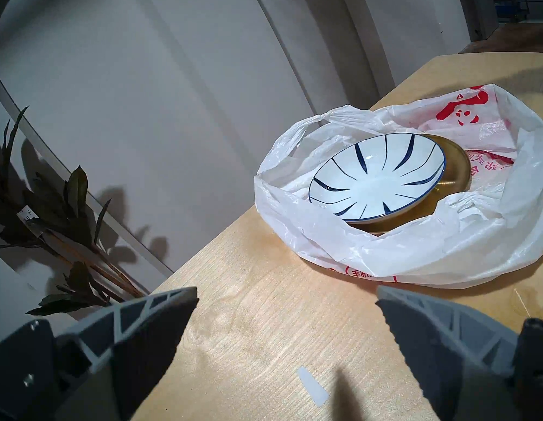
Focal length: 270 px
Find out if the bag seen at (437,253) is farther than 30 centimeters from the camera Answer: Nope
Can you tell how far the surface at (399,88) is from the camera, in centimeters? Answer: 65.3 centimeters
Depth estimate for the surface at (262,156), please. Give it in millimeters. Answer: 1696 millimeters
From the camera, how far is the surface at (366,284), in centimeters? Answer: 29.1 centimeters
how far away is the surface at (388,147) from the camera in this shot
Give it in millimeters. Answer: 413 millimeters
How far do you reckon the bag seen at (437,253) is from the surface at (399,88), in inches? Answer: 24.6 inches
